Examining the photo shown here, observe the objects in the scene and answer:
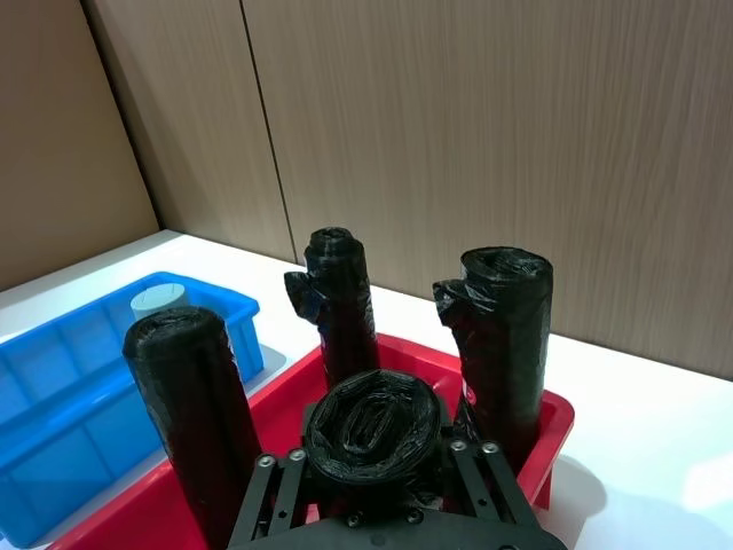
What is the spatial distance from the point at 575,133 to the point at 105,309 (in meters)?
0.473

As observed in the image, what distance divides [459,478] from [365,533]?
3.7 cm

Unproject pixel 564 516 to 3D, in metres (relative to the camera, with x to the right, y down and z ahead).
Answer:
(0.122, 0.148, 0.274)

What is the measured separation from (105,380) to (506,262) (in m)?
0.422

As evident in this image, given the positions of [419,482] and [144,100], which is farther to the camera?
[144,100]

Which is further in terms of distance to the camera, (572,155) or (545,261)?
(572,155)

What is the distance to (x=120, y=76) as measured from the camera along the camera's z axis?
2.487 ft

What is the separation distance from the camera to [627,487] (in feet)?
0.935

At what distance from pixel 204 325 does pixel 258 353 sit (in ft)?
0.791

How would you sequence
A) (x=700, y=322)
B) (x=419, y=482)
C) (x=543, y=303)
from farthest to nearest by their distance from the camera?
(x=700, y=322) → (x=543, y=303) → (x=419, y=482)

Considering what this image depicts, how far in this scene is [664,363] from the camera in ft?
1.253

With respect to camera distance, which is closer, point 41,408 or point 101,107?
point 41,408

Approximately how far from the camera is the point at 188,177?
760 millimetres

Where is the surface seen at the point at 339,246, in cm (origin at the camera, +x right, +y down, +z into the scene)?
(-1.6, -1.8, 28.0)

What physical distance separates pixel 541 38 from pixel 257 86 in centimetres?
35.3

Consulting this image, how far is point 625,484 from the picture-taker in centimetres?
28.7

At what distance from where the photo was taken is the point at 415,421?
0.446 ft

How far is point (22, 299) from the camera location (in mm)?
682

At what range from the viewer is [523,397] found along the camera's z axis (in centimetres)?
22.7

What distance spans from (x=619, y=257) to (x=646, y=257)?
2.0cm

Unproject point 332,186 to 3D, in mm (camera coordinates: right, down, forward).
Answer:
(-39, -109, 552)

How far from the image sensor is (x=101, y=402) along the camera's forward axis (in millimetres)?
315

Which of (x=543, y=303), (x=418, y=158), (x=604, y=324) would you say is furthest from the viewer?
(x=418, y=158)
